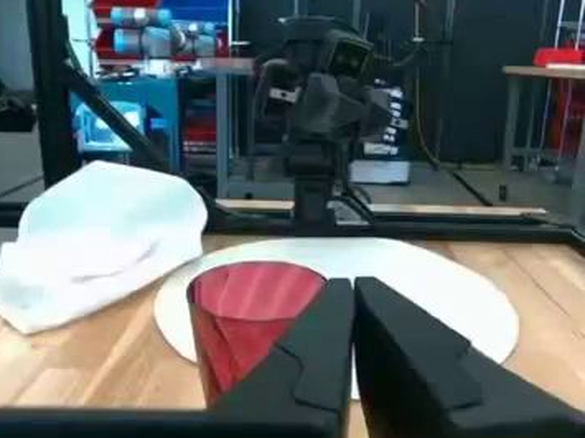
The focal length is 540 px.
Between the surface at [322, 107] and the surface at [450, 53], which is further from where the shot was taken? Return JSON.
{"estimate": "surface at [450, 53]"}

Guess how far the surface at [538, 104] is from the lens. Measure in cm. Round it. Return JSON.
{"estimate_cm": 461}

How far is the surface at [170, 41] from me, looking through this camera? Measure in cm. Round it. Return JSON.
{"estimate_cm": 281}

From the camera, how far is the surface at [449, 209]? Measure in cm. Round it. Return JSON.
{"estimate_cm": 86}

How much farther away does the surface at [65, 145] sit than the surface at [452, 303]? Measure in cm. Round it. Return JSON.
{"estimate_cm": 17}

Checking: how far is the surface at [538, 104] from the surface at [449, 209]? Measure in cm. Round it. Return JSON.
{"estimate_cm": 431}

